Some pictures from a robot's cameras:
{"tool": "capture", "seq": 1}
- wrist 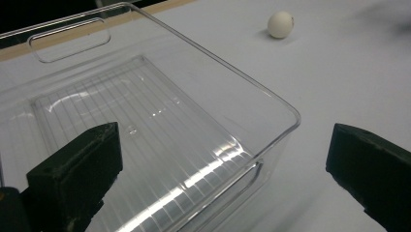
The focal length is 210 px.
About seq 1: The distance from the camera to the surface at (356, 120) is 23.5 cm.
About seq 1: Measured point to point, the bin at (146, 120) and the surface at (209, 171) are 9.6 cm apart.
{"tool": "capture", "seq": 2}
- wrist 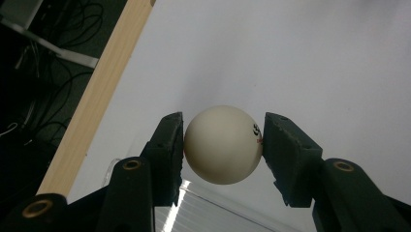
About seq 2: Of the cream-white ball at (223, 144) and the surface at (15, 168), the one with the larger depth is the surface at (15, 168).
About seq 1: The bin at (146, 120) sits 23.9 cm from the camera.
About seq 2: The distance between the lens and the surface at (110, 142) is 37.8 cm.
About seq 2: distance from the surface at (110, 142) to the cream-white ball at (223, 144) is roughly 34.8 cm
